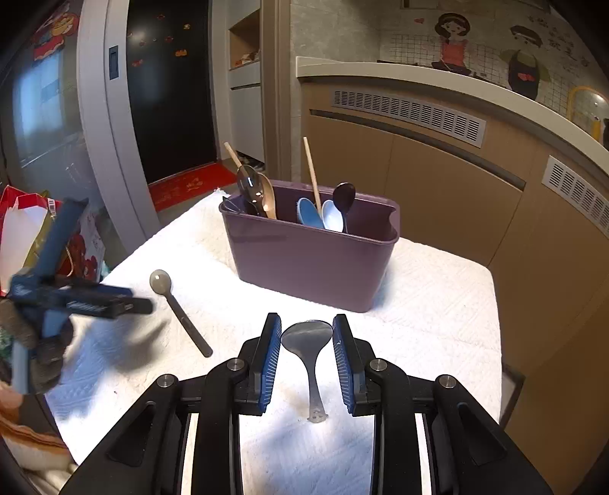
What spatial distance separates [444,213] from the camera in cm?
62.2

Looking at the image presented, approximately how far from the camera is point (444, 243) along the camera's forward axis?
66.4 centimetres

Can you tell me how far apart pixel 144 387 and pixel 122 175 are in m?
0.84

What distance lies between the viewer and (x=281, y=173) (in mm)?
1084

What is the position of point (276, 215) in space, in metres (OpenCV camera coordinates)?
(-0.037, -0.056, 0.303)

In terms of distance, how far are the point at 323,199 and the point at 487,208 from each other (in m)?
0.53

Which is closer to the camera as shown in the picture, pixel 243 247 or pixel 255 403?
pixel 255 403

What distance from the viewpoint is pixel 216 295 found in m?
0.28

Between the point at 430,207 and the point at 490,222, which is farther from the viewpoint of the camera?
the point at 430,207

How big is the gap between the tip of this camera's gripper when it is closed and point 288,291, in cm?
15.3

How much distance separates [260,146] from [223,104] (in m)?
0.72

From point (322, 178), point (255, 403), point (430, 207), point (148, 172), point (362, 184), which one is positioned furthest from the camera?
point (148, 172)

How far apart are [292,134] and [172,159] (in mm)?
1597

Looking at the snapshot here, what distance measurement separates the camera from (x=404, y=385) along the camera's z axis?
0.07 m

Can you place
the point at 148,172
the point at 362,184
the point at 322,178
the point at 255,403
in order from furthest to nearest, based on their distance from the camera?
the point at 148,172
the point at 322,178
the point at 362,184
the point at 255,403

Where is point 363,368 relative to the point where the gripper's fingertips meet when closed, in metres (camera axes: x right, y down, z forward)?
(0.021, 0.004, -0.051)

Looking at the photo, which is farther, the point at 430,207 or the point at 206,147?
the point at 206,147

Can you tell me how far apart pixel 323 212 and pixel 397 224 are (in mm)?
81

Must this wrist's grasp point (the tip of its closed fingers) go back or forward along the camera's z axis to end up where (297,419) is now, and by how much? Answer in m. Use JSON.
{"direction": "forward", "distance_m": 0.046}

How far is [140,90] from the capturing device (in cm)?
127.8

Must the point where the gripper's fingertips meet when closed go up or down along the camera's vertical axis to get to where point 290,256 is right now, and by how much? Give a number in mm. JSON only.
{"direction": "up", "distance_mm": 39}

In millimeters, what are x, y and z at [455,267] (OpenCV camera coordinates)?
(239, 14, 317)

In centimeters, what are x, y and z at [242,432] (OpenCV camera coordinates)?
(-5.6, 15.6, 16.2)

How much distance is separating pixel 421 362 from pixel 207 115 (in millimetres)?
2459

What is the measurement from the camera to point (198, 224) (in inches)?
15.92

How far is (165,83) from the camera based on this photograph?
1.38 metres

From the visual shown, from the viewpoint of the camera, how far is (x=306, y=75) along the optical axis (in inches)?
30.16
